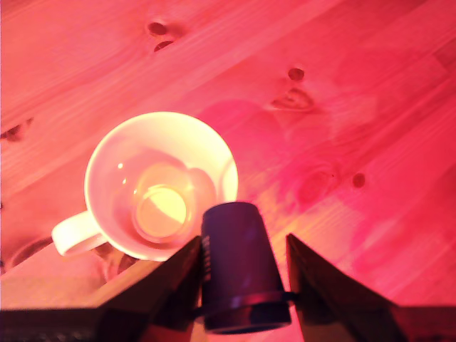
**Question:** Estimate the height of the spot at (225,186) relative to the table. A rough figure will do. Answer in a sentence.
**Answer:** Its height is 0.07 metres.

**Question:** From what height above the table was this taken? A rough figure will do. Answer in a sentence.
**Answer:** The camera is at 0.25 metres.

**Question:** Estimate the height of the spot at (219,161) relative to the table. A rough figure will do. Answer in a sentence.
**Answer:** It's 0.07 metres up.

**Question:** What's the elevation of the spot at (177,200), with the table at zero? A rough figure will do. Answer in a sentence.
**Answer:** It's 0.05 metres up.

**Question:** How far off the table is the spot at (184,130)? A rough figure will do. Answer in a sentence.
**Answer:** It's 0.07 metres up.

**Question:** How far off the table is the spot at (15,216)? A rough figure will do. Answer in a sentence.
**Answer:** Its height is 0.00 metres.

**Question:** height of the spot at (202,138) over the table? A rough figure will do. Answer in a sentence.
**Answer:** Its height is 0.07 metres.

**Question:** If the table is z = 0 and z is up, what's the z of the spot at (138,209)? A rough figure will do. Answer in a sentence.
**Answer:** It's 0.05 metres up.

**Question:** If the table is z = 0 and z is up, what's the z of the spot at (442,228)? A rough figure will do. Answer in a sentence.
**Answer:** Its height is 0.00 metres.

